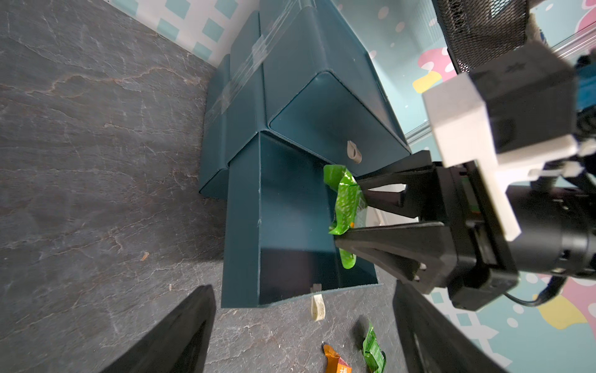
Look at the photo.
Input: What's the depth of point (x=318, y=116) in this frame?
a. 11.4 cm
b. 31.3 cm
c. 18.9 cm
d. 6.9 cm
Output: c
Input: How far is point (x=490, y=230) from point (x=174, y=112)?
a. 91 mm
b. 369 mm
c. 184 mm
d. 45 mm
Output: b
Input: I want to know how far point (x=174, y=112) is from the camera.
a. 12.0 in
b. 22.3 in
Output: a
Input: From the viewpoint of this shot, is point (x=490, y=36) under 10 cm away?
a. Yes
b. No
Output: b
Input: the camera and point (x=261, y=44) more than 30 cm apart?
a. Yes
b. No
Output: b
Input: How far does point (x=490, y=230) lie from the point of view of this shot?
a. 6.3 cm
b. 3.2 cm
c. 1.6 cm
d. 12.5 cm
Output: d
